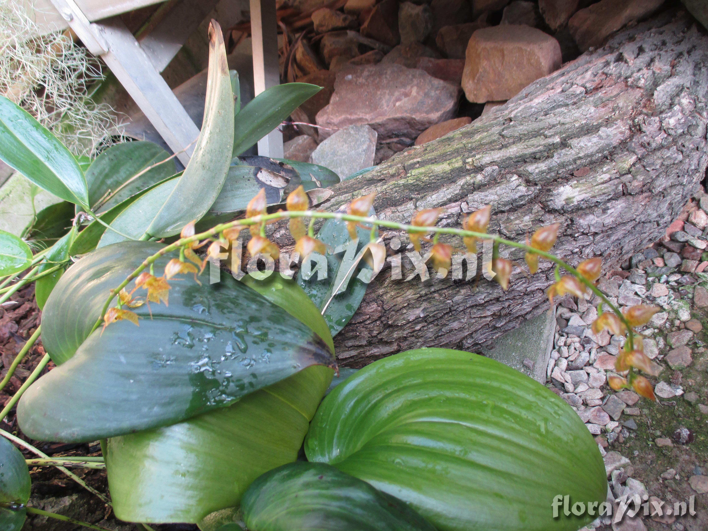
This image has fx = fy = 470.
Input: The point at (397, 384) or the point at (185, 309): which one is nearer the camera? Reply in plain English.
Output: Looking at the point at (397, 384) and the point at (185, 309), the camera sits closer to the point at (185, 309).
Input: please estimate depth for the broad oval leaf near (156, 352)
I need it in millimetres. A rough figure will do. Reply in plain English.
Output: The camera sees the broad oval leaf near (156, 352) at a depth of 324 millimetres.
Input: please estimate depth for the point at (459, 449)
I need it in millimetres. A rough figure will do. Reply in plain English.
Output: The z-distance from the camera to the point at (459, 449) is 340 millimetres.
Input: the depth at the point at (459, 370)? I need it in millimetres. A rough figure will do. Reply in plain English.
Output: The point at (459, 370) sits 384 millimetres from the camera.
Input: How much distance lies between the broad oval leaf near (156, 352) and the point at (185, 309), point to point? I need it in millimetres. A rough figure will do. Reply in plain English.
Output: The point at (185, 309) lies at a distance from the broad oval leaf near (156, 352) of about 34 millimetres.
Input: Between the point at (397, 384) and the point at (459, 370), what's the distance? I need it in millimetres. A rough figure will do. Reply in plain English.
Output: The segment joining the point at (397, 384) and the point at (459, 370) has a length of 52 millimetres.
